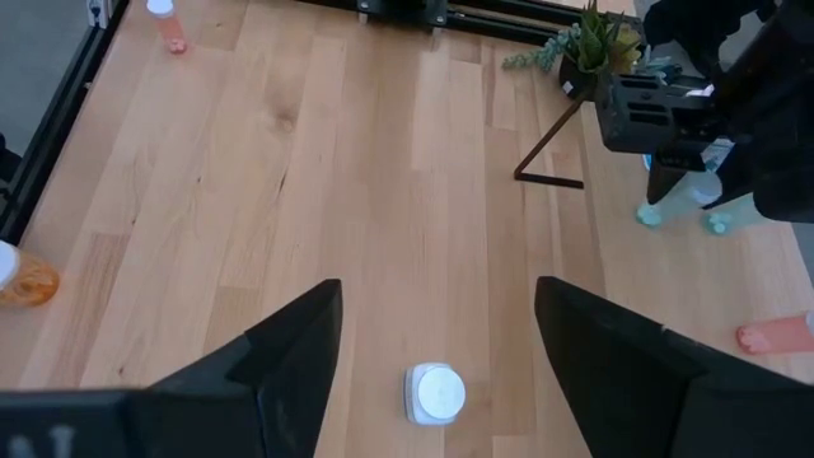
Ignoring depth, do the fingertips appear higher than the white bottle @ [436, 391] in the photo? Yes.
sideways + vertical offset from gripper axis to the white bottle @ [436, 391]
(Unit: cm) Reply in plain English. The sideways and vertical offset from the gripper's axis to the white bottle @ [436, 391] is 1.4 cm to the right and 18.3 cm down.
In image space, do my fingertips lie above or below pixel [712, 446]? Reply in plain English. The fingertips appear above pixel [712, 446] in the 2D image.
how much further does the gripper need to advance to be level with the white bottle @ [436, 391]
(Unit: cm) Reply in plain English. The white bottle @ [436, 391] lies ahead of the gripper tips, along the gripper axis, by 16.1 cm.
